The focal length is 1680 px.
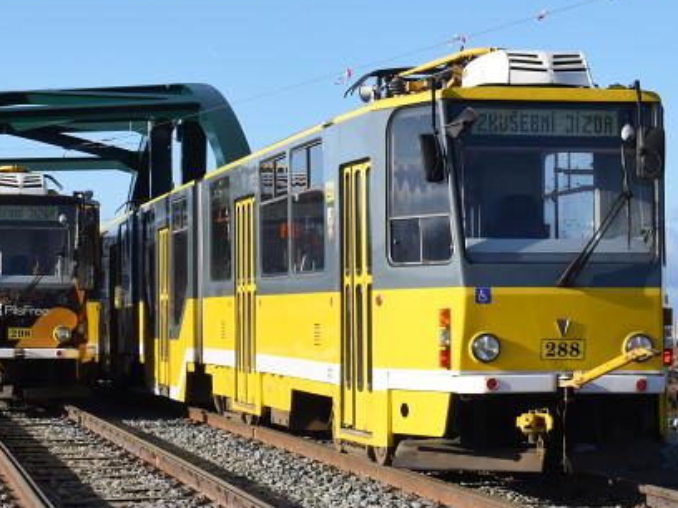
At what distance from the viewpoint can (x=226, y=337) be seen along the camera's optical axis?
60.5 ft

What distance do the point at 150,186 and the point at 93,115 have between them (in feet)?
11.3

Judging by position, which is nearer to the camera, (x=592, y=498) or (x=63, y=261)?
(x=592, y=498)

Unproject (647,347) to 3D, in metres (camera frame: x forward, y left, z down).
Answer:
(12.34, -2.23, 0.68)

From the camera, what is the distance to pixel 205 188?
1954 cm

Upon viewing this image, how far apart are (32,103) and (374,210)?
3005cm

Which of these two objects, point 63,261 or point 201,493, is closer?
point 201,493

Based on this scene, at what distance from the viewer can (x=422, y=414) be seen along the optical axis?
12392 mm

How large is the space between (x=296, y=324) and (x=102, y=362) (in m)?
13.2

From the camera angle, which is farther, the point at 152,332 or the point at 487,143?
the point at 152,332

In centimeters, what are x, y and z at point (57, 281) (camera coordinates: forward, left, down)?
(2397, 403, 40)

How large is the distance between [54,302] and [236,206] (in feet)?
22.9

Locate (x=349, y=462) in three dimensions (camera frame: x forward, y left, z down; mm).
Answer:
(14367, -89, 1767)

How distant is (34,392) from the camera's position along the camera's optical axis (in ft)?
78.8

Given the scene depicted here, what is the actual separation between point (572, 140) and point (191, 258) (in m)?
8.68

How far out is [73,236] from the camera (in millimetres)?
24172

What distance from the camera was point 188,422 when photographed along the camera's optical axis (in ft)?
72.7

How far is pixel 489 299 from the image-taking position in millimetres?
12049

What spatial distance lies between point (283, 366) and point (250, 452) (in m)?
1.51

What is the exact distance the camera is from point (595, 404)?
1265 centimetres

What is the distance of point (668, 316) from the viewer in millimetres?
12777
